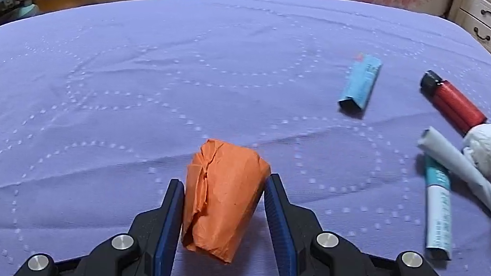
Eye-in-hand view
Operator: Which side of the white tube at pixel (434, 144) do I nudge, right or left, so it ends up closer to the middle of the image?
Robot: right
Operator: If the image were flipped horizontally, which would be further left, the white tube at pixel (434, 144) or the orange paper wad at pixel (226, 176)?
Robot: the white tube
